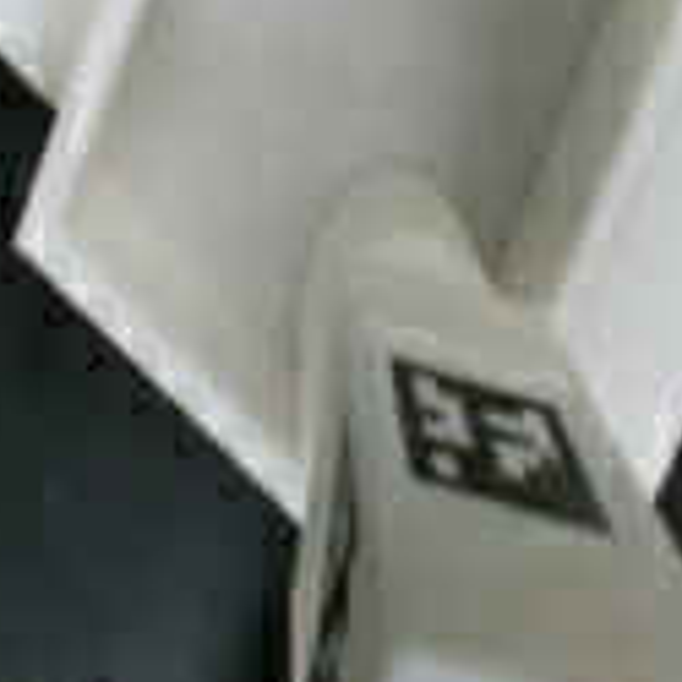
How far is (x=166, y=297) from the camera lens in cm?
13.2

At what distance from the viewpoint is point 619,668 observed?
6.4 cm

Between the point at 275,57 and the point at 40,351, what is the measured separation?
49 mm

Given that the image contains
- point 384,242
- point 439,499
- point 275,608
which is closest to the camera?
point 439,499

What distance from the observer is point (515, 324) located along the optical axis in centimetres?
11.3

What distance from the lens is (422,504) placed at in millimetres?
75

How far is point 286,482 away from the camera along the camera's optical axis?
12.8 cm

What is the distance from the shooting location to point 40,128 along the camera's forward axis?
0.144 m

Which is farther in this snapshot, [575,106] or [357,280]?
[575,106]

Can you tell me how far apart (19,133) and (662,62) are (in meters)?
0.101

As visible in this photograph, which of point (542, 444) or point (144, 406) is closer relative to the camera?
point (542, 444)

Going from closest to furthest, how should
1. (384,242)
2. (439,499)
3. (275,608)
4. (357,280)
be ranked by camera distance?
(439,499), (357,280), (384,242), (275,608)

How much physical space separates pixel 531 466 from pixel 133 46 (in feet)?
0.274

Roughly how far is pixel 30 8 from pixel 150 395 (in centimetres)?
4.5

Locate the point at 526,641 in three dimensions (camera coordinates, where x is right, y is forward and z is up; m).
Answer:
(0.014, 0.064, -0.013)

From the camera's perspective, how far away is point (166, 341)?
0.407 feet

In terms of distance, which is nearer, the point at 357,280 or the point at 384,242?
the point at 357,280

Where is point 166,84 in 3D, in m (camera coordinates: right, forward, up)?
(-0.028, 0.142, 0.023)

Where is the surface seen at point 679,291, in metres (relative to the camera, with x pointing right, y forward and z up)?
(0.050, 0.124, 0.004)

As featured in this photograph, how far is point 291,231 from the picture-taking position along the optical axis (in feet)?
0.483

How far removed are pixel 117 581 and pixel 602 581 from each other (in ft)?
0.355

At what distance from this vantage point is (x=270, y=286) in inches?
5.85

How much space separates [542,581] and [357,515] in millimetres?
17
